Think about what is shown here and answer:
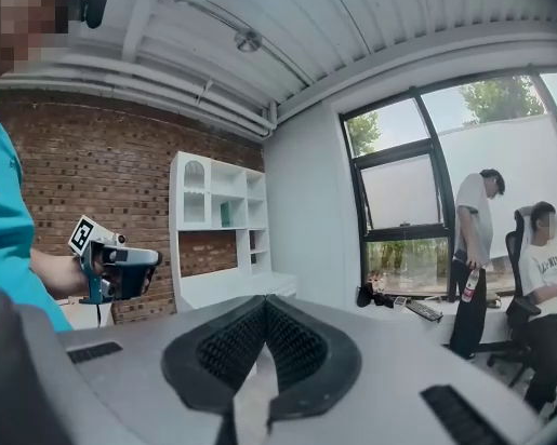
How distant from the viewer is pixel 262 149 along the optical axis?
91.63 inches

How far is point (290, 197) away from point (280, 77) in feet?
4.755

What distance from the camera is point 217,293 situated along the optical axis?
1152 millimetres

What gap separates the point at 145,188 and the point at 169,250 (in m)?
0.600

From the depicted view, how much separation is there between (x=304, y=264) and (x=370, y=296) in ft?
2.569

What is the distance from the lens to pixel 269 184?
2233 millimetres

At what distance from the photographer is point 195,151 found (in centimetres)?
154.3

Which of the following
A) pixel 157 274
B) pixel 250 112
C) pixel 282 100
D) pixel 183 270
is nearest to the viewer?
pixel 157 274

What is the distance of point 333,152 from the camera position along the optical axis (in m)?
1.638

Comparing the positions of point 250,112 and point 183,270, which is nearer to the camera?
point 183,270

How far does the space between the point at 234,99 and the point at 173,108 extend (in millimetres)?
743

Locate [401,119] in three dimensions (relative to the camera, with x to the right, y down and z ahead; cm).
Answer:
(138.7, -111.9, 140.8)

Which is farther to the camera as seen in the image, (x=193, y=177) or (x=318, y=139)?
(x=318, y=139)

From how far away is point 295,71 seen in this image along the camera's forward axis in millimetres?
1422

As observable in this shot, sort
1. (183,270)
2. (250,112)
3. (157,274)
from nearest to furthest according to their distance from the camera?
(157,274) < (183,270) < (250,112)

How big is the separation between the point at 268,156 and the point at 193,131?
108.2cm

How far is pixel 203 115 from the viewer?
1461 mm

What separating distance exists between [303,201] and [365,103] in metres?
1.410

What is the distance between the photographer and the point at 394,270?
5.086ft

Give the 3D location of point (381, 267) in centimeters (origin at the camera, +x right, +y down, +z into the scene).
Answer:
(112.3, 49.2, 162.8)

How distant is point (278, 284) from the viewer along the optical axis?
54.39 inches

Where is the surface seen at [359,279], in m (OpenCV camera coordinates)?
(0.861, 0.601, 1.619)

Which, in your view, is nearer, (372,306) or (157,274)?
(157,274)
